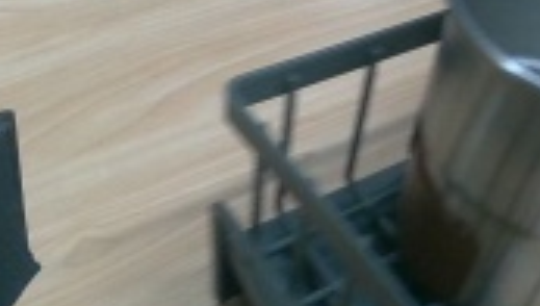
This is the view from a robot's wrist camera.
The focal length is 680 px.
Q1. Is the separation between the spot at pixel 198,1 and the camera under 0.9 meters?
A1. yes

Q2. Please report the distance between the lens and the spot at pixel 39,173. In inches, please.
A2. 11.0 inches

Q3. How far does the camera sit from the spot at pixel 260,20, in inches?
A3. 14.3 inches

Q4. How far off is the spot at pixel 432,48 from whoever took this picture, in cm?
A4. 35.3 centimeters

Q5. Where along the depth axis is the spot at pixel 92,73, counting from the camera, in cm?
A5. 32.4 centimeters

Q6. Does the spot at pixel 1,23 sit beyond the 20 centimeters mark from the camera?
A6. yes

